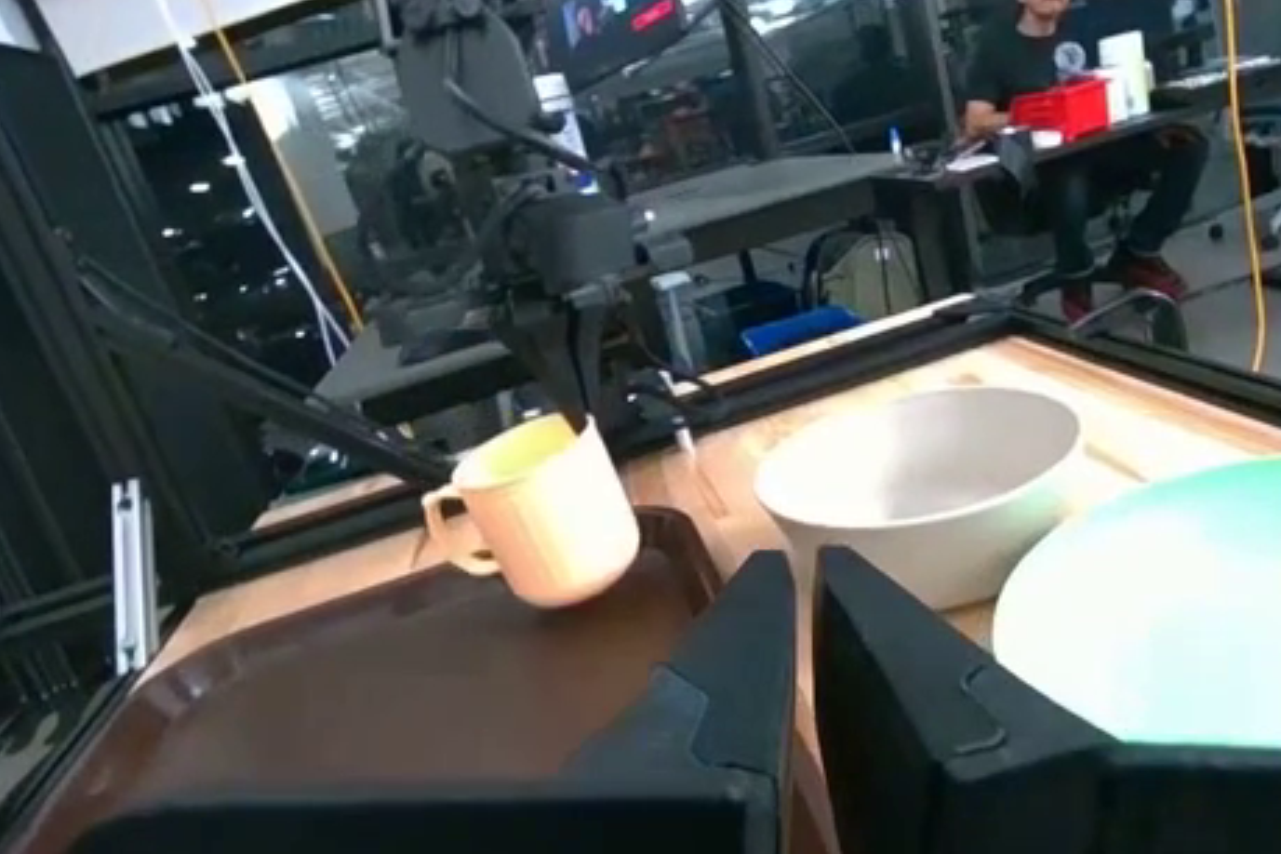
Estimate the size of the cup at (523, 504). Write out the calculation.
Physical size ≈ 10.8 cm
Edge pixels: (492, 441), (572, 601)
Size in the image = √((572 - 492)² + (601 - 441)²) = 179 px
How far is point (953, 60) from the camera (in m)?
3.458
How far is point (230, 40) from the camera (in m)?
3.147
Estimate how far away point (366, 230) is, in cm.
349.4
